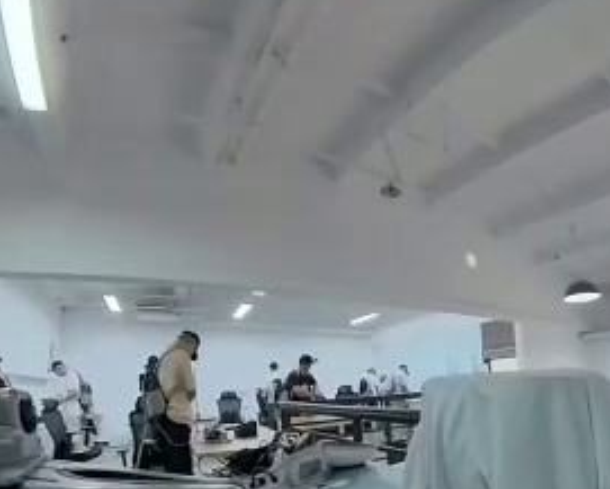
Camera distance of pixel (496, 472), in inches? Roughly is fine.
Around 10 inches
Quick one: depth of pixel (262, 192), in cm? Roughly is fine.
Around 428 centimetres
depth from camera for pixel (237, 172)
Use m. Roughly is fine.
Around 4.27 metres
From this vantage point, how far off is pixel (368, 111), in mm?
Around 3527 millimetres
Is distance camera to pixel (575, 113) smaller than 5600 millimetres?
Yes
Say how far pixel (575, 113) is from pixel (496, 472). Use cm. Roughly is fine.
Around 394 centimetres
